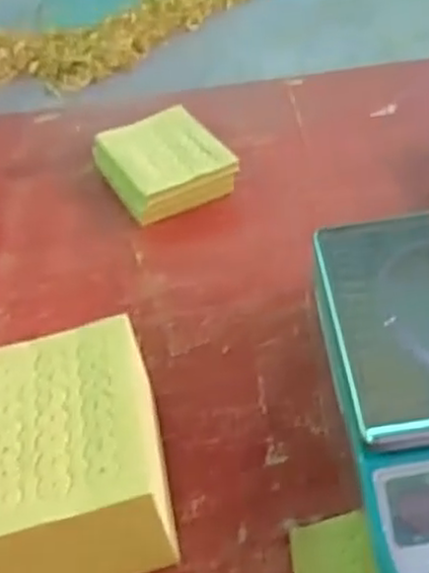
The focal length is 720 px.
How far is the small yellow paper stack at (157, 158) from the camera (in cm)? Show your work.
Edges: (109, 185), (223, 143)
Real size ≈ 14.4 cm
Size in pixels = √((223 - 109)² + (185 - 143)²) = 121 px
Depth = focal length · real size / size in pixels = 720 · 14.4 / 121 = 85.7 cm
